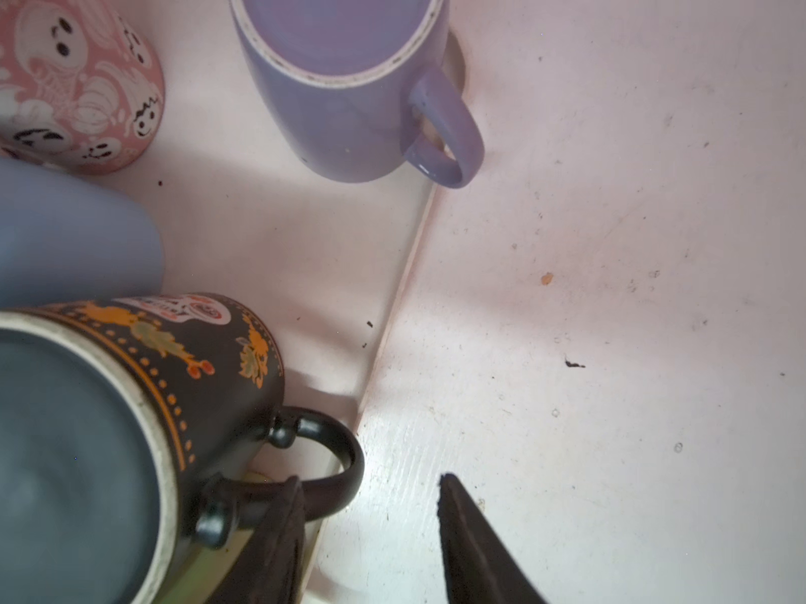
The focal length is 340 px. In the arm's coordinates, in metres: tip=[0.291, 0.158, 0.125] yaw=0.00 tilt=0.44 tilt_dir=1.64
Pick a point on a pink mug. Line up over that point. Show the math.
Pink mug: pixel (37, 74)
Spot straight below the gripper: (367, 385)
Offset right in the picture ≈ -0.131 m
Offset up in the picture ≈ 0.134 m
Picture right, in the arm's axes = (cos(yaw), sin(yaw)) = (cos(0.00), sin(0.00)) = (1.000, 0.000)
Picture up, in the arm's axes = (-sin(yaw), cos(yaw)) = (0.000, 1.000)
Move = offset right * picture right + offset up * picture up = -0.131 * (1.000, 0.000) + 0.134 * (0.000, 1.000) = (-0.131, 0.134) m
New position = tip + move = (0.291, 0.158) + (-0.131, 0.134) = (0.160, 0.292) m
Distance to move = sqrt((-0.131)^2 + 0.134^2) = 0.187 m
Lined up before the move (within 0.02 m)? 0.187 >= 0.02, so no
